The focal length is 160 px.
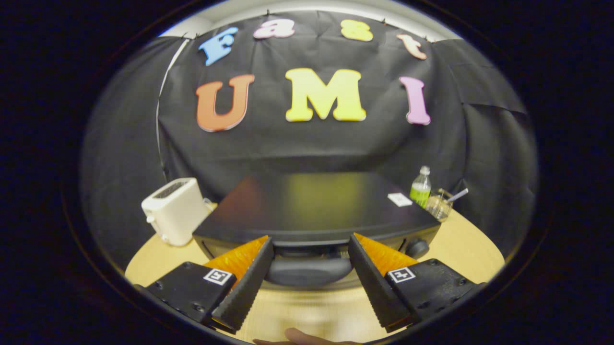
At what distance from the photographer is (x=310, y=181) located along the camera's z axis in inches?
11.98

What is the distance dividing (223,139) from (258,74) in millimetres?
367

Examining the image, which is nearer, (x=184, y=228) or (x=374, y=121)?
(x=184, y=228)

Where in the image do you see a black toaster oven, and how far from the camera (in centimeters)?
[312,206], 21.2 centimeters

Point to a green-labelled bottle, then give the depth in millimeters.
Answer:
[420, 188], 339 millimeters

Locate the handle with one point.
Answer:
[309, 270]

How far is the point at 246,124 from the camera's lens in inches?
22.11

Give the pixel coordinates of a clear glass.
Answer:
(438,206)

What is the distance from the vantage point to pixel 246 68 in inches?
19.71

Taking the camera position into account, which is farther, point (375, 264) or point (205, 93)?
point (205, 93)

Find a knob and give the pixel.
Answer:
[416,248]

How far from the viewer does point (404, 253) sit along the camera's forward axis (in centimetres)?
16.3

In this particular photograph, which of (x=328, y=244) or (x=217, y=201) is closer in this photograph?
(x=328, y=244)

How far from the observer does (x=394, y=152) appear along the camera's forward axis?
62.3 centimetres

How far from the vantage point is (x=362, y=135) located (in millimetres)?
599

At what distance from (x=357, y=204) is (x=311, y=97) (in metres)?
0.55

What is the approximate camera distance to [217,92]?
51.1cm

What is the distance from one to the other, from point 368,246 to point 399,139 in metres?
0.66

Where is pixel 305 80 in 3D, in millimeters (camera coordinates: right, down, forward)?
(-26, -482, 548)

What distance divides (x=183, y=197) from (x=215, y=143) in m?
0.34

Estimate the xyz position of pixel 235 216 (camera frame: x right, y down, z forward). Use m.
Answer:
(-0.096, 0.056, 0.179)

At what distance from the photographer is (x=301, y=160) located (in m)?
0.61

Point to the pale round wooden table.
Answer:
(470, 249)
